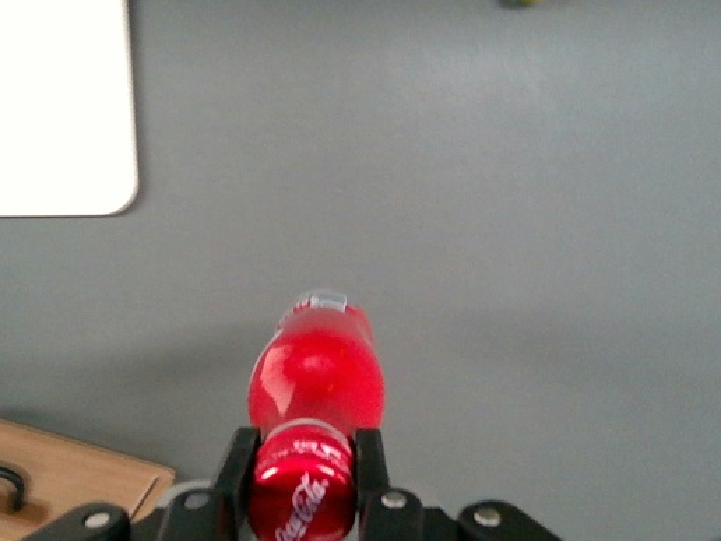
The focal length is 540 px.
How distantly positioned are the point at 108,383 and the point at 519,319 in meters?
0.434

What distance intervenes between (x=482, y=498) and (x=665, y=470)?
210 millimetres

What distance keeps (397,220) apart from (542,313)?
184 mm

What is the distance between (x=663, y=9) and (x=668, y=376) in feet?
1.242

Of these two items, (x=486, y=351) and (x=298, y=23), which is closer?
(x=298, y=23)

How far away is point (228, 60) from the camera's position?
0.508 meters

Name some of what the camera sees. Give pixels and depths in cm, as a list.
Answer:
- cap (302, 485): 12.1 cm

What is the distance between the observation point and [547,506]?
0.610 meters

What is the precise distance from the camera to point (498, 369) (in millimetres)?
579

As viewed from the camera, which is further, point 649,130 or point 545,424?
point 545,424

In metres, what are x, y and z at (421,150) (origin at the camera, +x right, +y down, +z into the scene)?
(0.060, -0.119, 0.537)

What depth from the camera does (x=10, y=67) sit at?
489 mm

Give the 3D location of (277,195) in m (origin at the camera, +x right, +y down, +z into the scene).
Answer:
(-0.083, -0.075, 0.531)

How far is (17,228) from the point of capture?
0.513 meters

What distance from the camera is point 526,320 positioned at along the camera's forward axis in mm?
574

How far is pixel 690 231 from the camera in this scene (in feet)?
1.885

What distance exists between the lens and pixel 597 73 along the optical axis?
1.775 feet

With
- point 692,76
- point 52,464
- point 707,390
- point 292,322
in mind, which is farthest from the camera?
point 707,390
